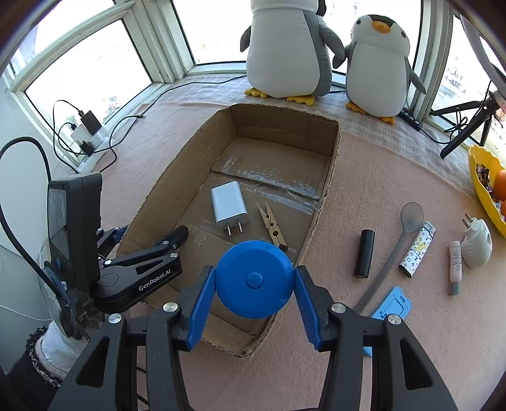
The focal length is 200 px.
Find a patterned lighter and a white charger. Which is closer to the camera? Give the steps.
Patterned lighter: at (417, 250), depth ≈ 16.8 cm
White charger: at (228, 202), depth ≈ 21.4 cm
Compare the depths: 16.8 < 21.4
Closer: patterned lighter
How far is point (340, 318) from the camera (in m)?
0.07
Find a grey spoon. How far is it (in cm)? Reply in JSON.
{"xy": [408, 218], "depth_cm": 19.0}
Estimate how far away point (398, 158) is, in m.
0.24
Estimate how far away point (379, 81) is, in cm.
21.6
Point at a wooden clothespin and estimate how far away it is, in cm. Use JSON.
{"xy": [272, 224], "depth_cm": 20.9}
